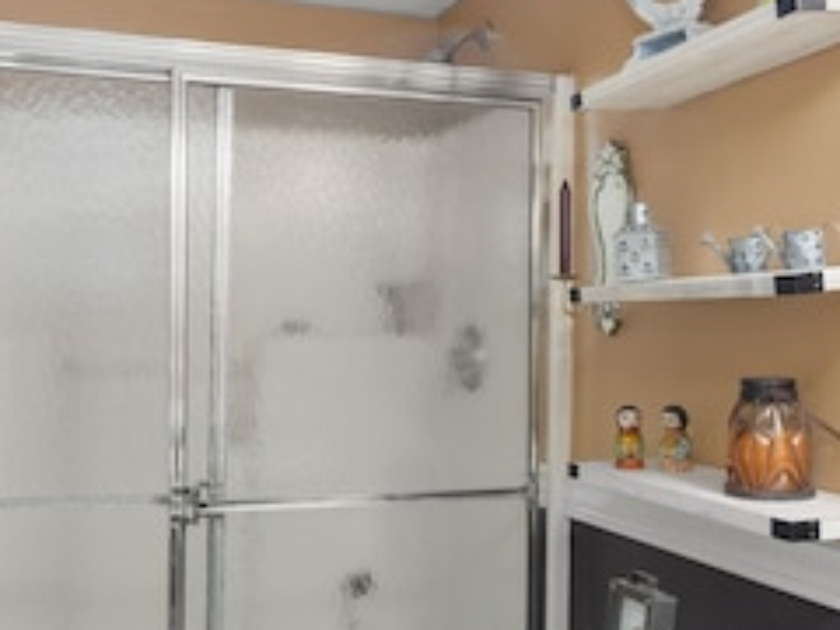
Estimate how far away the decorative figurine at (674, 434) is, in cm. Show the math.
Edges: (676, 404), (676, 472)
Real span: about 12.2 cm
Span in pixels = 472 - 404 = 68 px
Focal length: about 1190 px
Distance = focal length * real span / span in pixels = 1190 * 12.2 / 68 = 213.5 cm
